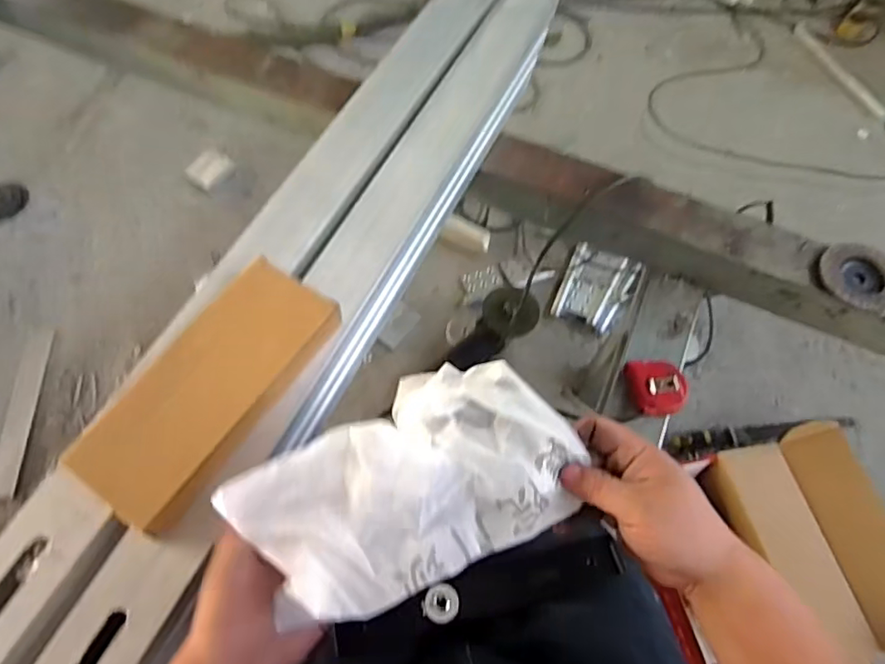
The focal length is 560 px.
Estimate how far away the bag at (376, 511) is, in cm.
38.8
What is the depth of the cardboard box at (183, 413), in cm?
50.9
